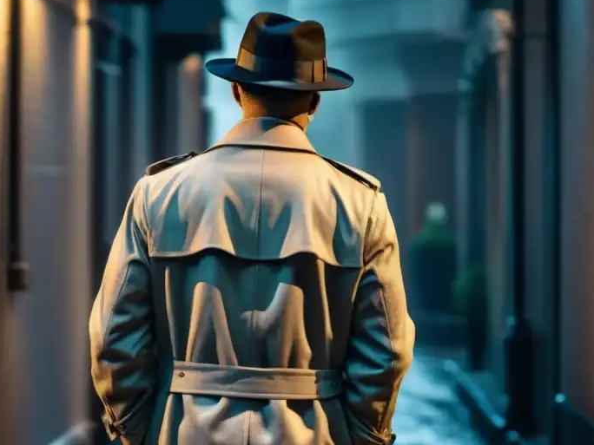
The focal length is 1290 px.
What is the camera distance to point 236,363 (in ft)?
12.5

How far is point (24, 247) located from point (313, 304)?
413cm

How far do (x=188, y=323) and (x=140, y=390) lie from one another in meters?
0.24

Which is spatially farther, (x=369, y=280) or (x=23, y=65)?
(x=23, y=65)

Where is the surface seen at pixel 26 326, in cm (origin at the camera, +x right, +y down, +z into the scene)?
(-161, 62, 768)

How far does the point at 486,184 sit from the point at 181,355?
43.9 ft

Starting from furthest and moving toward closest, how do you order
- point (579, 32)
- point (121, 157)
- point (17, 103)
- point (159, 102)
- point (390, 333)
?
point (159, 102) → point (121, 157) → point (579, 32) → point (17, 103) → point (390, 333)

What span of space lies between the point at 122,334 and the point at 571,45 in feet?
23.0

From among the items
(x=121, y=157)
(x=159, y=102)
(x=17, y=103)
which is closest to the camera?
(x=17, y=103)

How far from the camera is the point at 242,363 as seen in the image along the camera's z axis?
380 centimetres

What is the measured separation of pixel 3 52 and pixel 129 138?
15.3 ft

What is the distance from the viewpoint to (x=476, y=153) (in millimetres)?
18489

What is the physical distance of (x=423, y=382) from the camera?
1645 centimetres

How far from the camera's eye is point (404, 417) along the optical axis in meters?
13.4

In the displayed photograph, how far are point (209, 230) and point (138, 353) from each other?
422mm

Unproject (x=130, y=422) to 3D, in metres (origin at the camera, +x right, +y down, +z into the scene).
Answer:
(-0.50, 0.60, 3.88)

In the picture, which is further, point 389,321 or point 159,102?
point 159,102

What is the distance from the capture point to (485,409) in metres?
12.8

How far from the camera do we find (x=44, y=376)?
819cm

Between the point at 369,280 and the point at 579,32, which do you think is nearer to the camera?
the point at 369,280

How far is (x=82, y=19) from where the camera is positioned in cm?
920

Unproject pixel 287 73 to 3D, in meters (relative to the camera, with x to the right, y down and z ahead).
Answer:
(-0.03, -0.46, 3.94)

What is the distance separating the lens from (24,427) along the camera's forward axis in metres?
7.64
